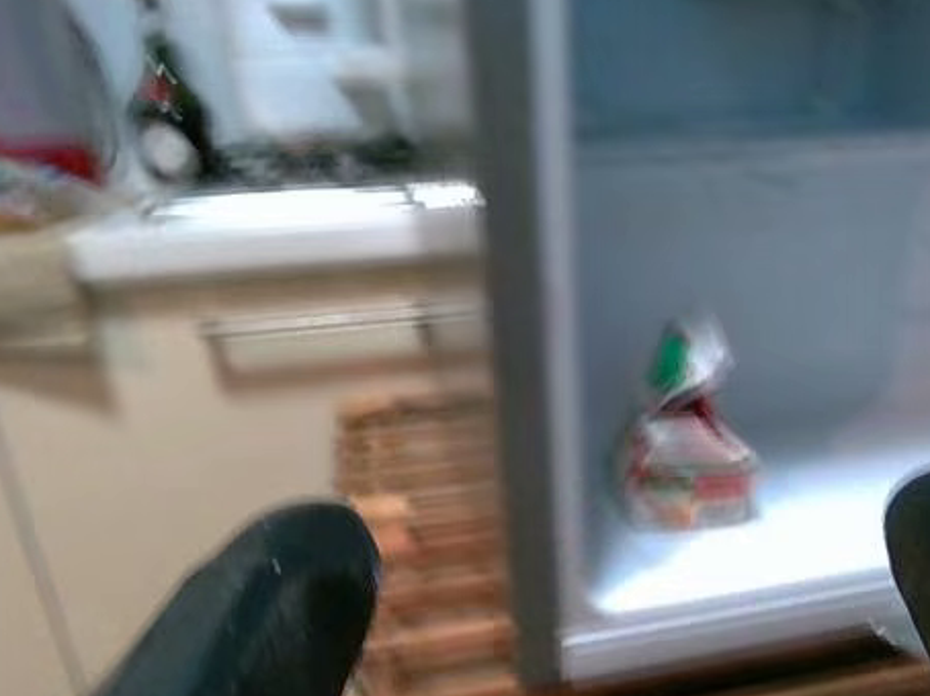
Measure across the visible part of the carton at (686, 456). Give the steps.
Actual span: about 10.2 cm
Edges: (660, 338), (702, 528)
Apparent span = sqrt((702 - 660)^2 + (528 - 338)^2) = 195 px
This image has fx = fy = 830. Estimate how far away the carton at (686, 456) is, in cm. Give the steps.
Depth = focal length * actual span / apparent span = 830 * 10.2 / 195 = 43.4 cm
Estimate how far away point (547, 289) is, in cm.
29.8
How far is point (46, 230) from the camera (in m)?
0.681
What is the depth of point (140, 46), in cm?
101.5
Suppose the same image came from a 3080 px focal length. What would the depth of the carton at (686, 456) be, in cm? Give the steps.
Depth = focal length * actual span / apparent span = 3080 * 10.2 / 195 = 161.1 cm
